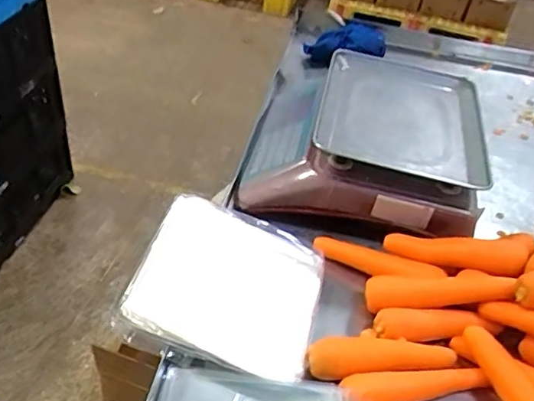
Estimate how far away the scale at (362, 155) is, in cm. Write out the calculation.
Edges: (237, 176), (492, 176)
Real size: about 39.2 cm
Size in the image = 492 - 237 = 255 px
Focal length: about 570 px
Depth = focal length * real size / size in the image = 570 * 39.2 / 255 = 87.6 cm
